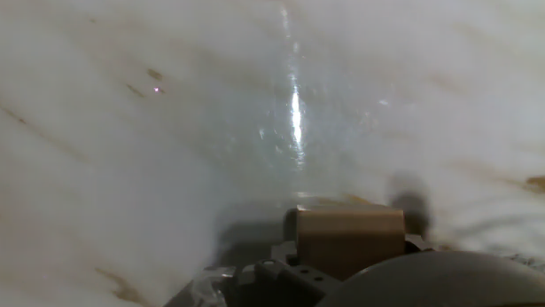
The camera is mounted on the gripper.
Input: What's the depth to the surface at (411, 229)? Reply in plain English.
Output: Roughly 10.4 inches from the viewpoint.
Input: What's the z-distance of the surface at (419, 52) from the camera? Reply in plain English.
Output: Roughly 10.7 inches.
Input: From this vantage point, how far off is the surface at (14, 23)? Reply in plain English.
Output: Its depth is about 10.6 inches.
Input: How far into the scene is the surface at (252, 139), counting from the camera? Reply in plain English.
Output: The camera is 10.5 inches from the surface at (252, 139).
